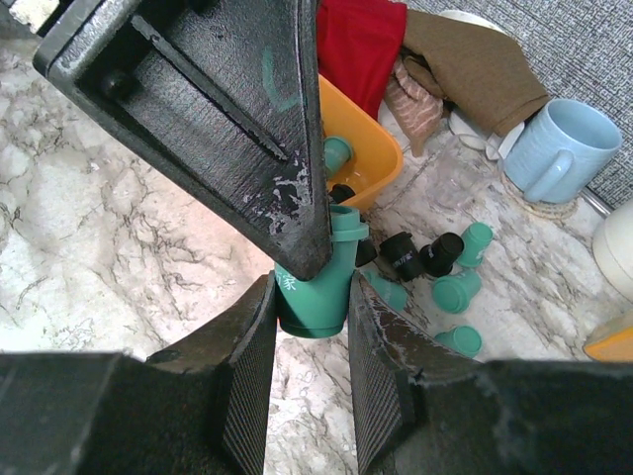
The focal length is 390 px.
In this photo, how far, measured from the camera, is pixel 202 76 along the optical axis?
3.81 inches

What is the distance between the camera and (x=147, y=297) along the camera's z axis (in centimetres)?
32.3

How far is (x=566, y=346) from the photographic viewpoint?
1.222 feet

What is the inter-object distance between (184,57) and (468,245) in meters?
0.344

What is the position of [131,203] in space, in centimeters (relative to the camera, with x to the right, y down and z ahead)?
(-18.1, -3.5, 37.2)

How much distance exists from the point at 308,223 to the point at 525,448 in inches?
3.38

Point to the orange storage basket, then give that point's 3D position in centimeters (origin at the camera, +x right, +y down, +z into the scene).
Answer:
(371, 139), at (5.6, -10.7, 41.3)

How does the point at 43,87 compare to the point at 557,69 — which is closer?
the point at 43,87

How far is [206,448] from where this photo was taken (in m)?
0.062

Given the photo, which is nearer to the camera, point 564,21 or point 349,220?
point 349,220

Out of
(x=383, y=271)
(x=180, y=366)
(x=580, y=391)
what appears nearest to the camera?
(x=580, y=391)

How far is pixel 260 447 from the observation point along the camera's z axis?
104 millimetres

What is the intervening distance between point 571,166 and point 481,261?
0.151 m

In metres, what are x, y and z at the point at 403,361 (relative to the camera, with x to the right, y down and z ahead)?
(0.015, 0.022, 0.071)

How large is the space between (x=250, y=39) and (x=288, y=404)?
26.7 centimetres

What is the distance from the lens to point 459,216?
44.5 cm

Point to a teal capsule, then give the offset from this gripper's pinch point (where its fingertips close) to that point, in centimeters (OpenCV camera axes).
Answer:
(338,153), offset (2.7, -11.1, 27.1)

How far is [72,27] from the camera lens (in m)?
0.083

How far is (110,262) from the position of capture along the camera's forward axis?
334mm
